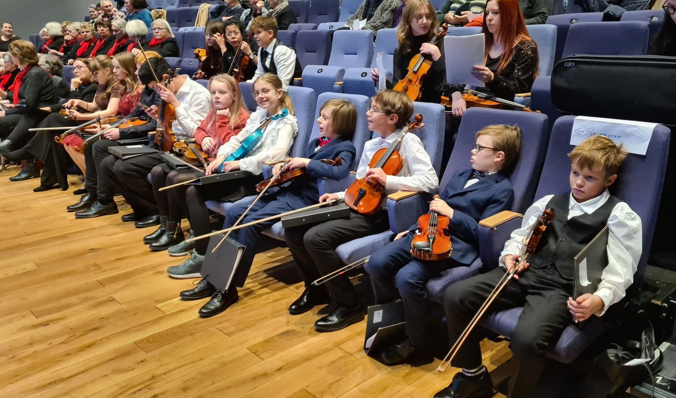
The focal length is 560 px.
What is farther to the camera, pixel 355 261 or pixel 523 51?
pixel 523 51

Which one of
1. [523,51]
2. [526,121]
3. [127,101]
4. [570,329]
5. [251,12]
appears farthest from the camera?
[251,12]

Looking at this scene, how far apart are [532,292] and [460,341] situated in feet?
0.92

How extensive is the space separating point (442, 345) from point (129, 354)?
4.22ft

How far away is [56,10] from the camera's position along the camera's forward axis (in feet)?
35.2

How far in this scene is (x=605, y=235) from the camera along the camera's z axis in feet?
5.67

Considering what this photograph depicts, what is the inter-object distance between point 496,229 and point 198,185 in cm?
175

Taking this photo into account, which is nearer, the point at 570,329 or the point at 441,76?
the point at 570,329

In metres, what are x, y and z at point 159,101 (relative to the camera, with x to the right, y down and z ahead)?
(-1.23, -0.67, 3.84)

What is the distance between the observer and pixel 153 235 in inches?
137

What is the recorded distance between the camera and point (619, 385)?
168cm

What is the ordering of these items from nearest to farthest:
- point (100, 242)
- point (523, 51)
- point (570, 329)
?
1. point (570, 329)
2. point (523, 51)
3. point (100, 242)

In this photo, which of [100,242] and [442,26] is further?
[100,242]

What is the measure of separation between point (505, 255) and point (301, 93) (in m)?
1.67

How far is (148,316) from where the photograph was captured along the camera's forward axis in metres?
2.60

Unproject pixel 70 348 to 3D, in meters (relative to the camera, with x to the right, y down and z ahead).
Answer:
(-1.14, 0.64, 2.37)

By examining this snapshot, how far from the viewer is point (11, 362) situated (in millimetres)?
2279

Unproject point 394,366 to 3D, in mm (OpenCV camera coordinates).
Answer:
(216, 639, 2117)

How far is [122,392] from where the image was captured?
205 centimetres

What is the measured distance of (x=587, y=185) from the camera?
70.4 inches

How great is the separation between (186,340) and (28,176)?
3.63m

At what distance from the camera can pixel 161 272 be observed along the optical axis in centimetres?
307

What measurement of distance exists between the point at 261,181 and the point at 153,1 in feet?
29.2
